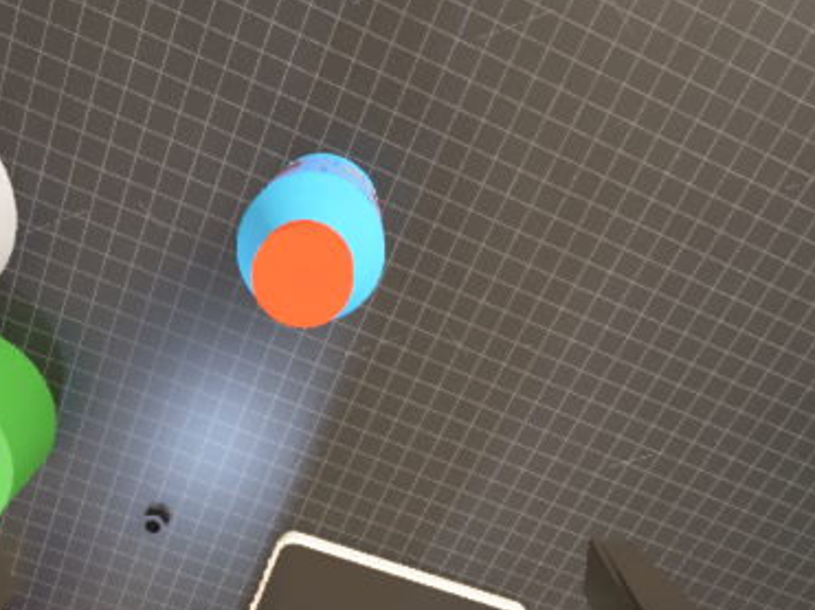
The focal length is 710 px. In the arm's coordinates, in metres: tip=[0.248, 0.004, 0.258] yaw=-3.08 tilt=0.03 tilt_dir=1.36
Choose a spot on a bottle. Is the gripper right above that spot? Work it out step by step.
Bottle: pixel (308, 251)
Going straight down, the gripper lands at: (337, 268)
Offset right in the image ≈ -0.004 m
Offset up in the image ≈ 0.034 m
Image right, in the arm's axes = (cos(yaw), sin(yaw)) = (cos(-3.08), sin(-3.08)) = (-0.998, -0.062)
Image up, in the arm's axes = (-sin(yaw), cos(yaw)) = (0.062, -0.998)
Move = offset right × image right + offset up × image up = -0.004 × (-0.998, -0.062) + 0.034 × (0.062, -0.998) = (0.006, -0.034) m
Target = tip + move = (0.248, 0.004) + (0.006, -0.034) = (0.254, -0.030) m
Distance to move = √(0.006² + (-0.034)²) = 0.035 m
Lined up (within 0.02 m)? 0.035 ≥ 0.02, so no
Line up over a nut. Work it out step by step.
Nut: pixel (150, 527)
Going straight down, the gripper lands at: (337, 268)
Offset right in the image ≈ -0.101 m
Offset up in the image ≈ -0.139 m
Image right, in the arm's axes = (cos(yaw), sin(yaw)) = (cos(-3.08), sin(-3.08)) = (-0.998, -0.062)
Image up, in the arm's axes = (-sin(yaw), cos(yaw)) = (0.062, -0.998)
Move = offset right × image right + offset up × image up = -0.101 × (-0.998, -0.062) + (-0.139) × (0.062, -0.998) = (0.092, 0.145) m
Target = tip + move = (0.248, 0.004) + (0.092, 0.145) = (0.340, 0.149) m
Distance to move = √(0.092² + 0.145²) = 0.172 m
Lined up before the move (within 0.02 m)? 0.172 ≥ 0.02, so no
